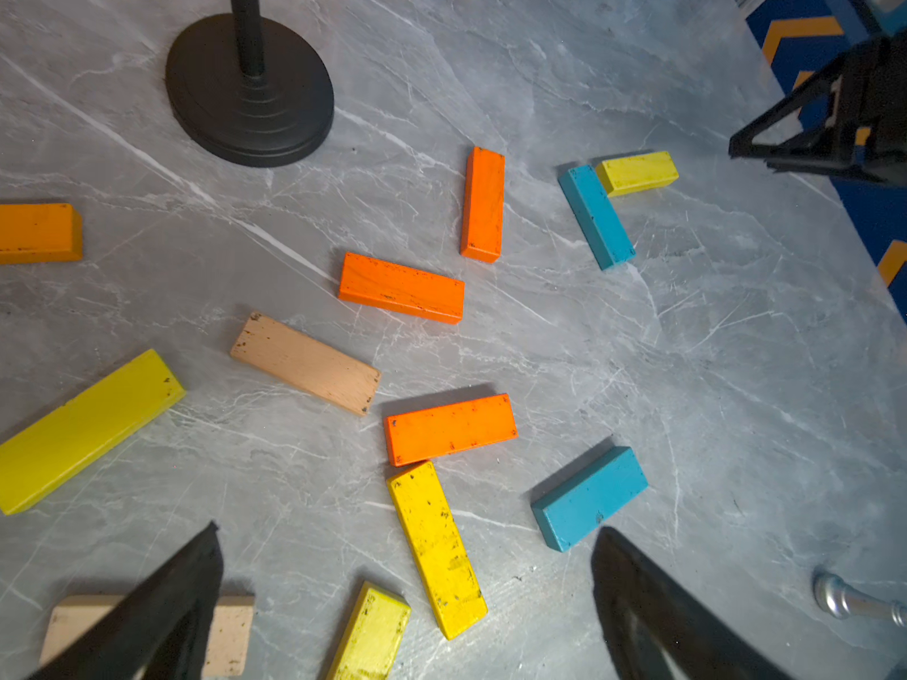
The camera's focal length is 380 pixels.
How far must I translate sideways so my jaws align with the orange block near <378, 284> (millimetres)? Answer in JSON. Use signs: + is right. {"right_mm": -22}
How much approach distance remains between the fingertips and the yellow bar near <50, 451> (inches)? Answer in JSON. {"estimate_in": 3.3}
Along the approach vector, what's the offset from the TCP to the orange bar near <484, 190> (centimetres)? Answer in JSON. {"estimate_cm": 26.1}
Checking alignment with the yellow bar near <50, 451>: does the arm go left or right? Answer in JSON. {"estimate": "left"}
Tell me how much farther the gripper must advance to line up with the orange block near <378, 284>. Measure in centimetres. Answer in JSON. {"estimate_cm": 18.6}
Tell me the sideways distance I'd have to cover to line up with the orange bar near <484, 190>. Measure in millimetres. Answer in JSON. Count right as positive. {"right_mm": 60}
